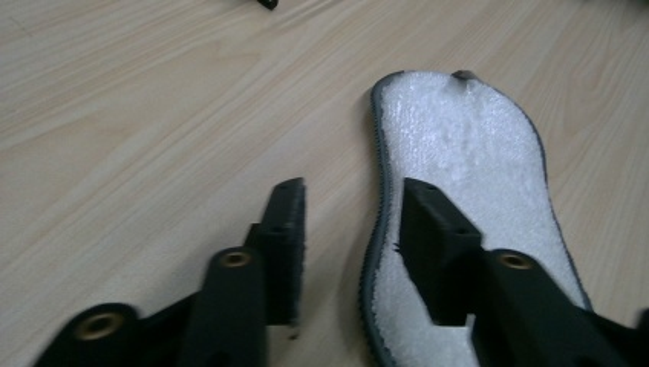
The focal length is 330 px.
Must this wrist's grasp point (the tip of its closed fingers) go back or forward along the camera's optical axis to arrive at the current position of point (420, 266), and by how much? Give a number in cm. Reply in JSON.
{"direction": "back", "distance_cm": 2.9}

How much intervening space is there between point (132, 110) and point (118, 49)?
4.2 cm

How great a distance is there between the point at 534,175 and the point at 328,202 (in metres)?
0.105

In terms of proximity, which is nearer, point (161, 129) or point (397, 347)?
point (397, 347)

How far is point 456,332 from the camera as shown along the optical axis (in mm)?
104

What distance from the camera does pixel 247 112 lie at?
168 mm

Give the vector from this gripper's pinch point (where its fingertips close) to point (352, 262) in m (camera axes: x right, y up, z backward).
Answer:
(0.002, -0.026, -0.028)

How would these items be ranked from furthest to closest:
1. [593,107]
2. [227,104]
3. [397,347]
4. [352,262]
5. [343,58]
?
[593,107]
[343,58]
[227,104]
[352,262]
[397,347]

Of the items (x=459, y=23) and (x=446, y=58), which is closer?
(x=446, y=58)

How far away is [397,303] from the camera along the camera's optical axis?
0.121m

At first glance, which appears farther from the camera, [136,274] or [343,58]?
[343,58]

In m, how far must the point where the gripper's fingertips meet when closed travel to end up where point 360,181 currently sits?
0.049

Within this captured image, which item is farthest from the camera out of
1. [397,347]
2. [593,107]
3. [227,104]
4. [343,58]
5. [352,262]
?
[593,107]

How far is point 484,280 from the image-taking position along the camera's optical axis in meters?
0.068

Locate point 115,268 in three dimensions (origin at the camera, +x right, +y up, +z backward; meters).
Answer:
(-0.079, -0.032, -0.124)

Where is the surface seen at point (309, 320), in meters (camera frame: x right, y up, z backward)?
(-0.006, -0.053, -0.128)

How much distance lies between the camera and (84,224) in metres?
0.130

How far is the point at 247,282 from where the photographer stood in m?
0.062

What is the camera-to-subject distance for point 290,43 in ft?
0.647

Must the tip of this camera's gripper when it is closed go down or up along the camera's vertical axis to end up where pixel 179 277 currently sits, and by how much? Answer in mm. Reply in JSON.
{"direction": "down", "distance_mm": 29}

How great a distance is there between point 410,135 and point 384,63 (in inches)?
2.58

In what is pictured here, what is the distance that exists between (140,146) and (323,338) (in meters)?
0.115

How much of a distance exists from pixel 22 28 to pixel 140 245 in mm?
137

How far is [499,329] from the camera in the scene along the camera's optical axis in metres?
0.060

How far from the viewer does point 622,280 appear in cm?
16.1

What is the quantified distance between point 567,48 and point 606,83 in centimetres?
3.8

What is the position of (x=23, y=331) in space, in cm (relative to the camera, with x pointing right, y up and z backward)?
(-10.1, -4.9, -11.1)
